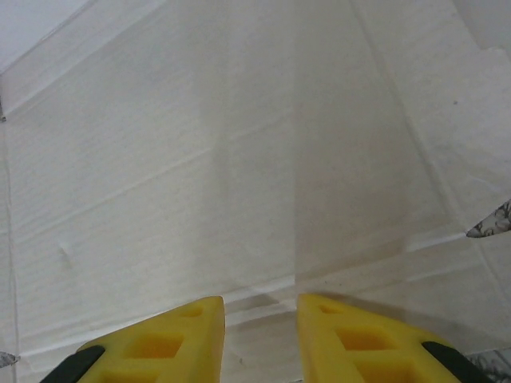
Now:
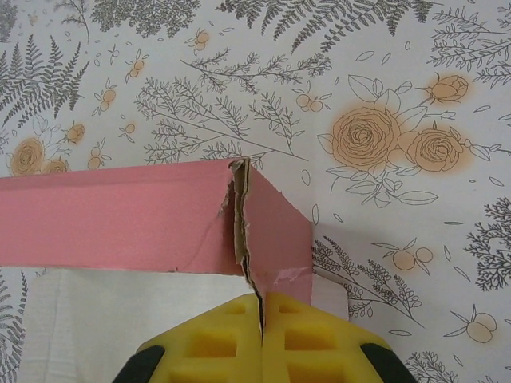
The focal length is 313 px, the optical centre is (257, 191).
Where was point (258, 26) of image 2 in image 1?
out of view
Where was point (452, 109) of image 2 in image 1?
out of view
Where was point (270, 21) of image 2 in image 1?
out of view
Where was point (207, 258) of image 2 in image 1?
moved
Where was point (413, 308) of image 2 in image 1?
out of view
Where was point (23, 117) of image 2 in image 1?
out of view
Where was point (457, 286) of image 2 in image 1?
out of view
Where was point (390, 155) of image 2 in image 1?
out of view
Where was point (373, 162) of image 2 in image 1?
out of view
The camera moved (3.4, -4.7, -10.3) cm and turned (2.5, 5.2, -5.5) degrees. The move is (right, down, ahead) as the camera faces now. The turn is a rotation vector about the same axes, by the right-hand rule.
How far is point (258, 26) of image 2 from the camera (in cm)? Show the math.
Same point in image 1: out of view, so can't triangulate
Depth by eye ≈ 23.8 cm
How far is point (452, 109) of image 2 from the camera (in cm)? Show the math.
Same point in image 1: out of view, so can't triangulate
Depth by eye ≈ 18.3 cm
